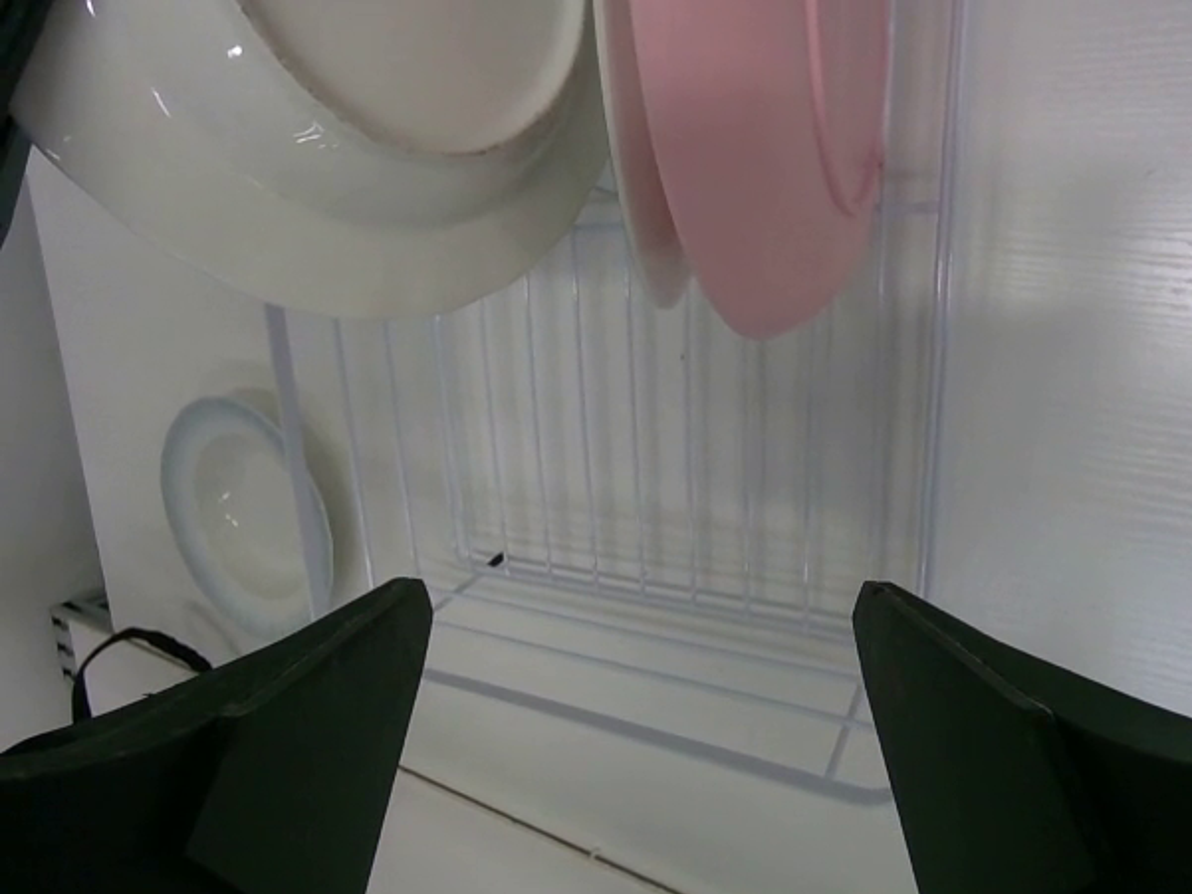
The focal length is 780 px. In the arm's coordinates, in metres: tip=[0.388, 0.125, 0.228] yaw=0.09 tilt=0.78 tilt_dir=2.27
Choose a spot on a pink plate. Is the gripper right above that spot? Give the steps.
Pink plate: pixel (764, 90)
Where the gripper would land: (899, 422)
Offset right in the image ≈ 0.003 m
Offset up in the image ≈ 0.099 m
Image right, in the arm's axes = (cos(yaw), sin(yaw)) = (cos(0.09), sin(0.09)) = (0.996, 0.090)
Image up, in the arm's axes = (-sin(yaw), cos(yaw)) = (-0.090, 0.996)
Move = offset right * image right + offset up * image up = 0.003 * (0.996, 0.090) + 0.099 * (-0.090, 0.996) = (-0.006, 0.099) m
Goal = tip + move = (0.388, 0.125) + (-0.006, 0.099) = (0.382, 0.224) m
Distance to move = sqrt((-0.006)^2 + 0.099^2) = 0.099 m
Lined up (within 0.02 m)? 0.099 >= 0.02, so no
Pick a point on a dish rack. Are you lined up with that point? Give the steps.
Dish rack: pixel (663, 480)
Where the gripper would land: (899, 422)
Offset right in the image ≈ -0.121 m
Offset up in the image ≈ -0.041 m
Image right, in the arm's axes = (cos(yaw), sin(yaw)) = (cos(0.09), sin(0.09)) = (0.996, 0.090)
Image up, in the arm's axes = (-sin(yaw), cos(yaw)) = (-0.090, 0.996)
Move = offset right * image right + offset up * image up = -0.121 * (0.996, 0.090) + (-0.041) * (-0.090, 0.996) = (-0.117, -0.052) m
Goal = tip + move = (0.388, 0.125) + (-0.117, -0.052) = (0.271, 0.073) m
Distance to move = sqrt((-0.117)^2 + (-0.052)^2) = 0.128 m
Lined up (within 0.02 m)? 0.128 >= 0.02, so no
